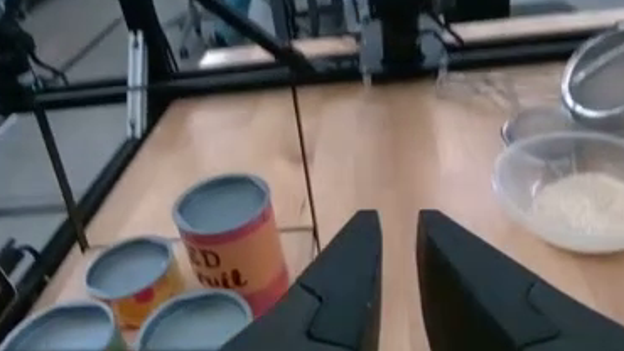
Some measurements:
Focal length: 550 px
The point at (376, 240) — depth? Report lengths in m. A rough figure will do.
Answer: 0.09m
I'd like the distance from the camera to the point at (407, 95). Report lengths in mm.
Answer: 730mm
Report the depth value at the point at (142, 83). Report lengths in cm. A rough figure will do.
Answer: 77cm
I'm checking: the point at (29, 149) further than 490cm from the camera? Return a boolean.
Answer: false
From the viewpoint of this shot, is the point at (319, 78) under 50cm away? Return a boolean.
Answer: false
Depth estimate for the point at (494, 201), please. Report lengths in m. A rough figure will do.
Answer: 0.52m
